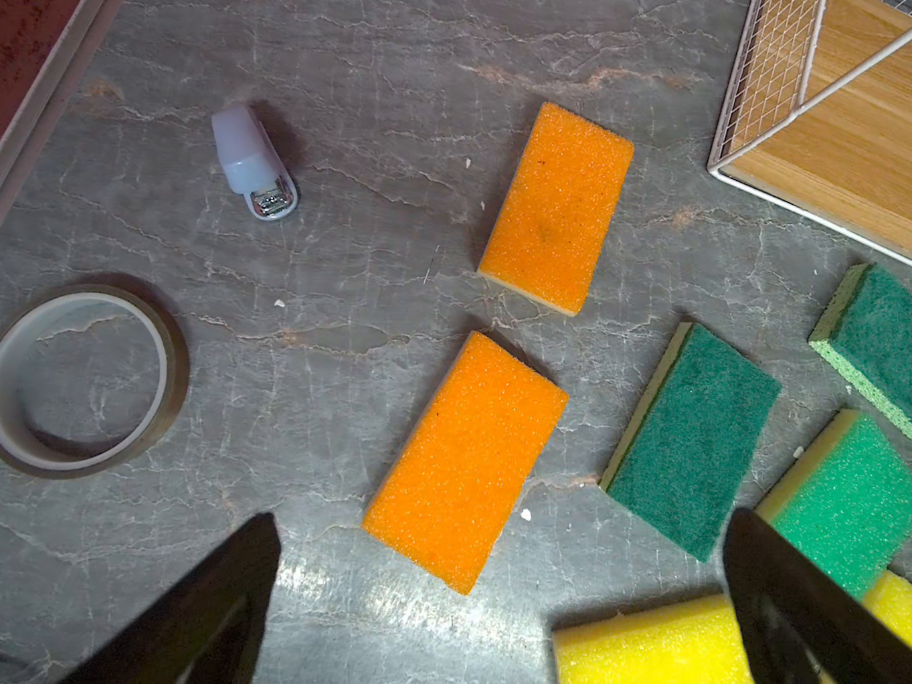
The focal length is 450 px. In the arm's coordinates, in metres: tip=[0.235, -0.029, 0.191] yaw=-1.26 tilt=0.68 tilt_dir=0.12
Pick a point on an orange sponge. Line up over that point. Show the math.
Orange sponge: at (441, 506)
Spot straight below the gripper: (450, 438)
Error right in the picture: about -0.003 m
Error up in the picture: about -0.034 m
Picture right, in the arm's axes = (cos(yaw), sin(yaw)) = (cos(-1.26), sin(-1.26)) = (0.306, -0.952)
Picture up, in the arm's axes = (-sin(yaw), cos(yaw)) = (0.952, 0.306)
Move = error right * picture right + error up * picture up = -0.003 * (0.306, -0.952) + (-0.034) * (0.952, 0.306) = (-0.033, -0.008) m
Target = tip + move = (0.235, -0.029) + (-0.033, -0.008) = (0.202, -0.037) m
Length of the move = sqrt((-0.033)^2 + (-0.008)^2) = 0.034 m
Lined up already (within 0.02 m)? 0.034 >= 0.02, so no
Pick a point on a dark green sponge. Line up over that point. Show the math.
Dark green sponge: at (878, 336)
Spot straight below the gripper: (450, 438)
Error right in the picture: about 0.290 m
Error up in the picture: about 0.055 m
Picture right, in the arm's axes = (cos(yaw), sin(yaw)) = (cos(-1.26), sin(-1.26)) = (0.306, -0.952)
Picture up, in the arm's axes = (-sin(yaw), cos(yaw)) = (0.952, 0.306)
Move = error right * picture right + error up * picture up = 0.290 * (0.306, -0.952) + 0.055 * (0.952, 0.306) = (0.141, -0.259) m
Target = tip + move = (0.235, -0.029) + (0.141, -0.259) = (0.376, -0.288) m
Length of the move = sqrt(0.141^2 + (-0.259)^2) = 0.295 m
Lined up already (within 0.02 m)? 0.295 >= 0.02, so no
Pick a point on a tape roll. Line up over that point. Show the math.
Tape roll: at (17, 445)
Spot straight below the gripper: (450, 438)
Error right in the picture: about -0.217 m
Error up in the picture: about 0.000 m
Picture right, in the arm's axes = (cos(yaw), sin(yaw)) = (cos(-1.26), sin(-1.26)) = (0.306, -0.952)
Picture up, in the arm's axes = (-sin(yaw), cos(yaw)) = (0.952, 0.306)
Move = error right * picture right + error up * picture up = -0.217 * (0.306, -0.952) + 0.000 * (0.952, 0.306) = (-0.066, 0.207) m
Target = tip + move = (0.235, -0.029) + (-0.066, 0.207) = (0.169, 0.178) m
Length of the move = sqrt((-0.066)^2 + 0.207^2) = 0.217 m
Lined up already (within 0.02 m)? 0.217 >= 0.02, so no
